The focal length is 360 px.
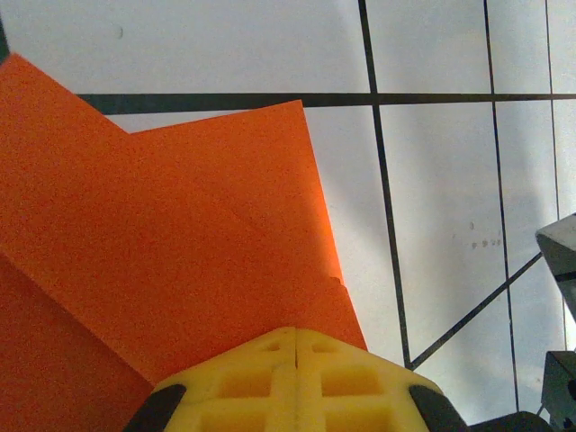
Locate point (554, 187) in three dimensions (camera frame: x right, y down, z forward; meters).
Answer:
(0.189, -0.021, 0.248)

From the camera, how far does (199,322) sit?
77mm

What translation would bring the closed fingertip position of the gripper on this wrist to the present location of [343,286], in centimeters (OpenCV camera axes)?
(1.6, -1.3, 1.6)

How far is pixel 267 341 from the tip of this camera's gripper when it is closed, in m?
0.014

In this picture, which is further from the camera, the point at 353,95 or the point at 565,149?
the point at 565,149

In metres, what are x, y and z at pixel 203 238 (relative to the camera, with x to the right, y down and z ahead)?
(-0.018, 0.004, 0.078)

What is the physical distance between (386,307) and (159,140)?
0.094 meters

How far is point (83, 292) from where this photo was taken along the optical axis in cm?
6.3

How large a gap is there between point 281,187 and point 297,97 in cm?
2.7

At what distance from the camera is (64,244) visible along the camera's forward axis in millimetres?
61

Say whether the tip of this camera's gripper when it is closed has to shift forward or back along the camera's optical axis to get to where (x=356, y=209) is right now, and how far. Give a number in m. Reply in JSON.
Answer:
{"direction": "forward", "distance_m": 0.021}

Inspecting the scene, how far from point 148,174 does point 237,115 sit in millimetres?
27

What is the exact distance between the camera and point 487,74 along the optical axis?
177 millimetres

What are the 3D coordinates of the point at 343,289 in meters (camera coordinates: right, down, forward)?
(0.017, 0.022, 0.109)

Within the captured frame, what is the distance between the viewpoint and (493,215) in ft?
0.600

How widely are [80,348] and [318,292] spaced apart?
0.058 m

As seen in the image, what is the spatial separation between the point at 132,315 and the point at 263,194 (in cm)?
4.0

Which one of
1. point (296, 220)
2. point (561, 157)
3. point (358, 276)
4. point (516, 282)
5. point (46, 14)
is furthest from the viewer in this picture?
point (561, 157)

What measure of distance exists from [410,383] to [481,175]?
13.9cm

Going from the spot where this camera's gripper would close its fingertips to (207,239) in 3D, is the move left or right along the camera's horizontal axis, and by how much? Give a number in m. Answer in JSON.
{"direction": "left", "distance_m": 0.019}

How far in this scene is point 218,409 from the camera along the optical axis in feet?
0.192

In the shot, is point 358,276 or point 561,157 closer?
point 358,276

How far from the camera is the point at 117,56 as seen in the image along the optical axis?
0.229 ft

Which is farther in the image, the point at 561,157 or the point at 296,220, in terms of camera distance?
the point at 561,157

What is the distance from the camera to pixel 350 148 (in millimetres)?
113

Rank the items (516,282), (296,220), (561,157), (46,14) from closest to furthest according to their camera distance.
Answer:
(46,14) < (296,220) < (516,282) < (561,157)

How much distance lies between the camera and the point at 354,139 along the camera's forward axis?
114 mm
